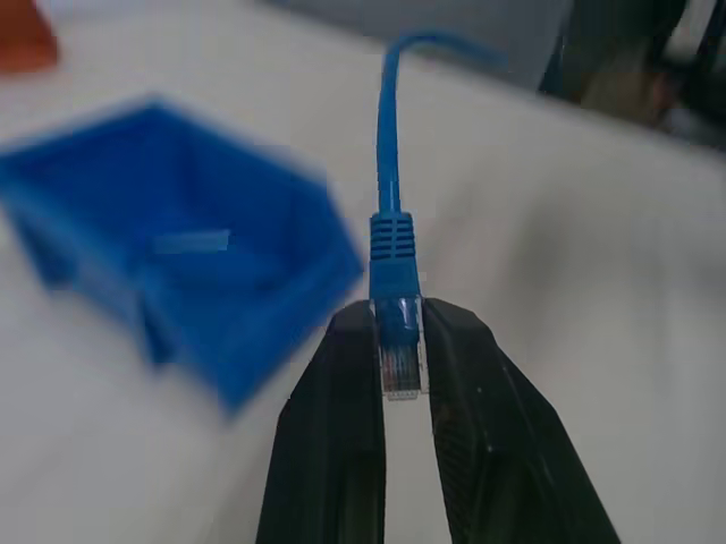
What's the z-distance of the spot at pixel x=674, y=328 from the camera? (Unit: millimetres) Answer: 303 mm.
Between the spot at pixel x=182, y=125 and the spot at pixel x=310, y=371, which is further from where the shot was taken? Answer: The spot at pixel x=182, y=125.
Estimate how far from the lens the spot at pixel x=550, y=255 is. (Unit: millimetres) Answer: 338 mm.
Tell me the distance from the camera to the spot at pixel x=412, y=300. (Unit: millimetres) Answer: 97 mm.
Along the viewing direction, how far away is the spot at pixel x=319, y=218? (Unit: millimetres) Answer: 250 mm.
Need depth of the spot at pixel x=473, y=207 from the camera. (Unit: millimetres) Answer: 364 mm.
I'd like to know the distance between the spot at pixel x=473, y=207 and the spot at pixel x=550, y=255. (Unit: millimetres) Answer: 71 mm.
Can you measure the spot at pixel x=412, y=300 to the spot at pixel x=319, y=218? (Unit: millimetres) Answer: 161 mm.
